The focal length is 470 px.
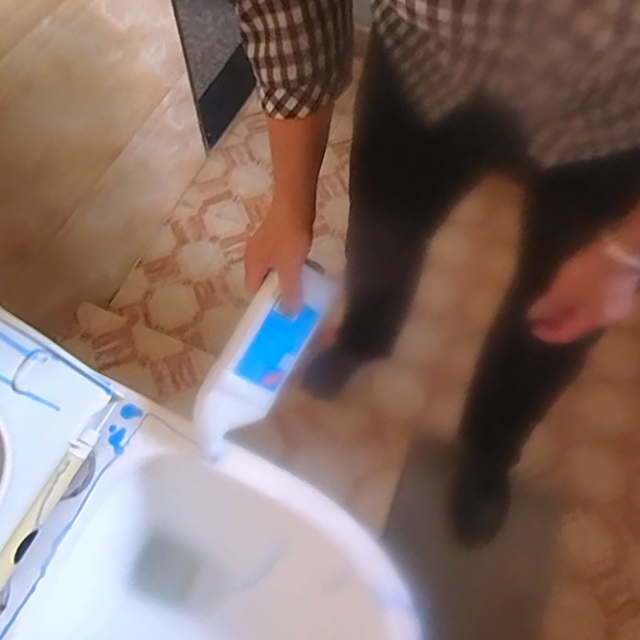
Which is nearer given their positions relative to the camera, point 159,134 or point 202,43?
point 159,134

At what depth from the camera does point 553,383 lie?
0.683 meters

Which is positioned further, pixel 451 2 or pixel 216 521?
pixel 216 521

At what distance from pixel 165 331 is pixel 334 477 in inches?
20.10

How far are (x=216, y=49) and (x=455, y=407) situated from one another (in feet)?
4.095

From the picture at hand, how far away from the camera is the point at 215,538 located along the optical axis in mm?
696

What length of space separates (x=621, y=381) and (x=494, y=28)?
3.527ft

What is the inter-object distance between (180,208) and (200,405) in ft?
2.879

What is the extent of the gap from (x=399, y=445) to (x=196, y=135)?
0.935 metres

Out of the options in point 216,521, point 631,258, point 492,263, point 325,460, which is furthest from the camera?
point 492,263

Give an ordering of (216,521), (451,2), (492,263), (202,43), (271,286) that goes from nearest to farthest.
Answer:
(451,2) < (271,286) < (216,521) < (492,263) < (202,43)

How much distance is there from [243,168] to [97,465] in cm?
103.6

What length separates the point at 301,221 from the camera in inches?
19.58

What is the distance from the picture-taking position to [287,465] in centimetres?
91.8

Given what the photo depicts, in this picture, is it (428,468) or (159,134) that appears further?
(159,134)

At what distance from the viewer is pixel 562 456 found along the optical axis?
1022 millimetres

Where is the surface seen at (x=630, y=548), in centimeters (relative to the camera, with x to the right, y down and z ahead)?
(61.9, 45.8, 94.1)

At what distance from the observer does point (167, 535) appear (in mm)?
692

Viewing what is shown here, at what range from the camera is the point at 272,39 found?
0.400 meters

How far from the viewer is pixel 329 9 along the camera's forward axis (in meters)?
0.393

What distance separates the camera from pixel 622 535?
3.129 feet

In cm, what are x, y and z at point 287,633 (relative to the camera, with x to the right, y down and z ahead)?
(-4.1, 38.9, 56.0)

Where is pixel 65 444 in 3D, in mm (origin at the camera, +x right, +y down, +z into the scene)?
(-271, 132, 478)
